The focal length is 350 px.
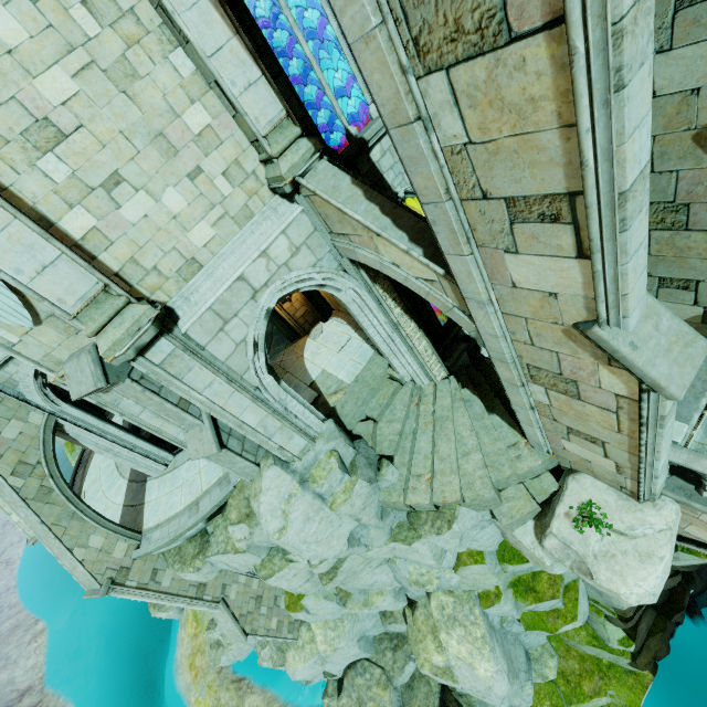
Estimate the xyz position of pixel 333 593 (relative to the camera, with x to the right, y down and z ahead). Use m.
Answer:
(-0.88, 10.33, 15.20)

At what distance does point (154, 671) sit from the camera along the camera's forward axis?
30.3 m

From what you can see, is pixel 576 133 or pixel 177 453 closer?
pixel 576 133

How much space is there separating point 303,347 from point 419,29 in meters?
11.8

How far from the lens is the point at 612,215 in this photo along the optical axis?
10.7 feet

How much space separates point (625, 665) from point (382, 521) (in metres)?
12.0

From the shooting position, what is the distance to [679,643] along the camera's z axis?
48.9 feet

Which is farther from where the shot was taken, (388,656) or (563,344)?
(388,656)

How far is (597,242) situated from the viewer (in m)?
3.42

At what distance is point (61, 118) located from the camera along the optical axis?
192 inches

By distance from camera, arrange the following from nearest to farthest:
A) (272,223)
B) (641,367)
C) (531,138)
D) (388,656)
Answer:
1. (531,138)
2. (641,367)
3. (272,223)
4. (388,656)

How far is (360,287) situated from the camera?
828 cm

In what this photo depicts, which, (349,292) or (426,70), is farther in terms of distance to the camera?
(349,292)

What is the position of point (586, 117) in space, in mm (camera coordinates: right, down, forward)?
(1747, -1772, 2656)

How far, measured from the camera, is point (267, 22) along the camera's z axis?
6.60 metres

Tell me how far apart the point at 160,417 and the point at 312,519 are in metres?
4.17

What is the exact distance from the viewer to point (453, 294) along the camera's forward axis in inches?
239

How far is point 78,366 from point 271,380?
10.9 ft

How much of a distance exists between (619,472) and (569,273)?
5.60 metres

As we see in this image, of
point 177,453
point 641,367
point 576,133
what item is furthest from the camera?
point 177,453

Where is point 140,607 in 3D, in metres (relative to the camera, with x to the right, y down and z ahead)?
(-20.58, 24.54, 34.22)

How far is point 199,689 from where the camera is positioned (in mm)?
23234

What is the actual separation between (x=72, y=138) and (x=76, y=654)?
4581 centimetres
